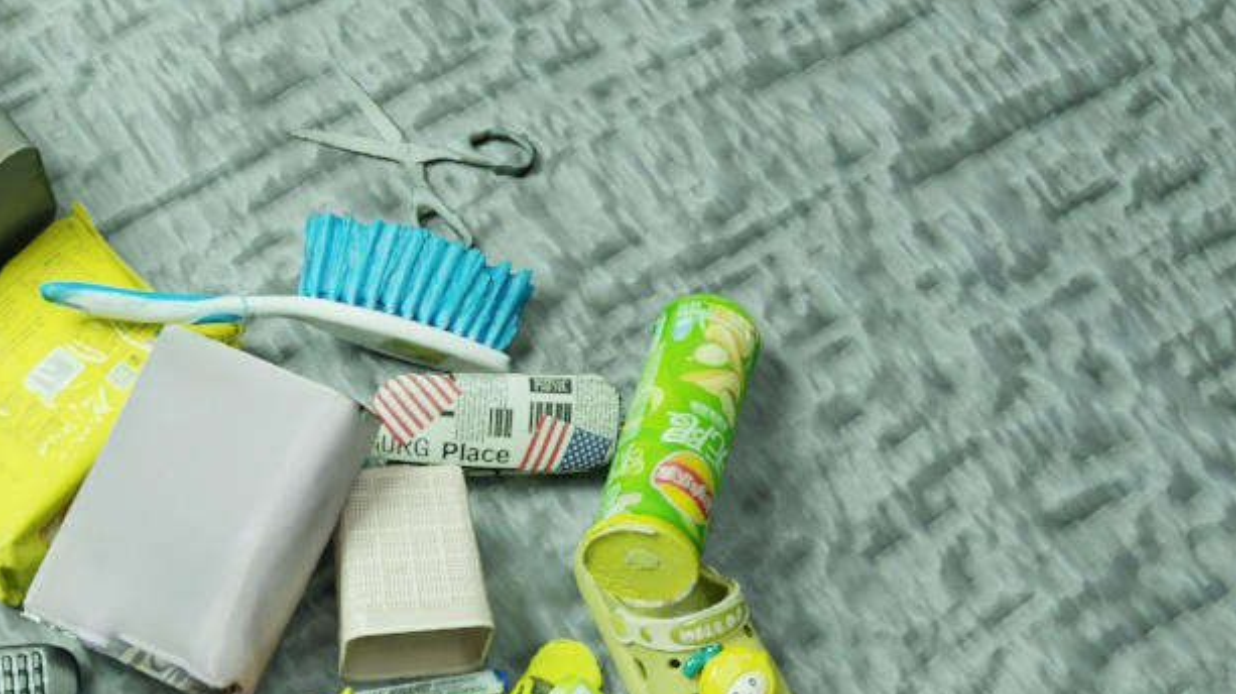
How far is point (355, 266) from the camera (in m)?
1.14
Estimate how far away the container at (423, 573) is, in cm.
113.2
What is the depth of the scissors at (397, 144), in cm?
127.0
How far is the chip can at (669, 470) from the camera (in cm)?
115.2
